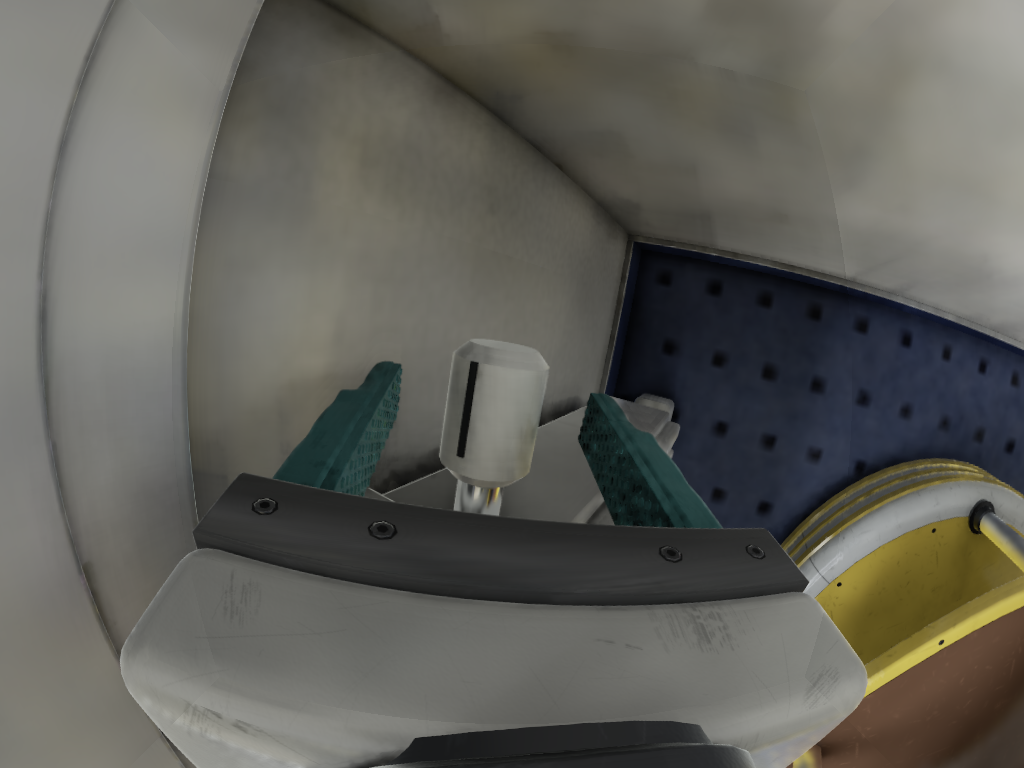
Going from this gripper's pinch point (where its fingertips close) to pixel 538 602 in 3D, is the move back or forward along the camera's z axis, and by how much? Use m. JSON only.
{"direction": "back", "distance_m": 0.127}

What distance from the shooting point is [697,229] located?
0.495 m

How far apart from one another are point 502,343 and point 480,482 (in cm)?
6.1

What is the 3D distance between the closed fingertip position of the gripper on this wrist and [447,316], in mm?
127

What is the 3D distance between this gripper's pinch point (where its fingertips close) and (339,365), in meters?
0.093

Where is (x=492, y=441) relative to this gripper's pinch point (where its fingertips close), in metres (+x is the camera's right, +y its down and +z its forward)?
(0.000, 0.015, -0.013)

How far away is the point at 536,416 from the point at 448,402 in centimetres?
3.8

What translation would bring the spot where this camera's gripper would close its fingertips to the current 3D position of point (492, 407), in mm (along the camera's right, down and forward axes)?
(0, 1, -16)

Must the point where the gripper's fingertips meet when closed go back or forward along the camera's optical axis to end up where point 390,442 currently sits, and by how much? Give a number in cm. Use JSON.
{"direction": "forward", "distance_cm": 8.7}

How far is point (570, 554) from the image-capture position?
68mm

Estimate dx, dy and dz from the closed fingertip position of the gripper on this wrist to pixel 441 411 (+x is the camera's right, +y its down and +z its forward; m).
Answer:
(-0.044, 0.012, 0.130)

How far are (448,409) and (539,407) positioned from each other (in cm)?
3.8

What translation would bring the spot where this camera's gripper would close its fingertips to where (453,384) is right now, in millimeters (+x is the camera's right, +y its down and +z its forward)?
(-16, -8, -7)

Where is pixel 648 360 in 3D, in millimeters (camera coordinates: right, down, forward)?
(232, -40, 712)

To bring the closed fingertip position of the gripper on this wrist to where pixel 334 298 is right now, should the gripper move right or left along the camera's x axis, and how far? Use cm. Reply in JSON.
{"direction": "left", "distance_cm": 8.2}

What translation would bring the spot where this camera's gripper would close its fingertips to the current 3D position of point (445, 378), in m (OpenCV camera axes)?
(-0.040, -0.012, 0.125)

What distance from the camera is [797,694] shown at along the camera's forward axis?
0.040 meters

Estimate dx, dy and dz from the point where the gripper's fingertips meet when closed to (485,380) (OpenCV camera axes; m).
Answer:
(-0.002, -0.010, -0.017)

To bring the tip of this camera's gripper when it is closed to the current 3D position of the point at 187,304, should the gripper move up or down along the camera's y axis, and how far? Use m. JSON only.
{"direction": "up", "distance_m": 0.027}

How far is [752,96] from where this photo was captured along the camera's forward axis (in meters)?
0.166
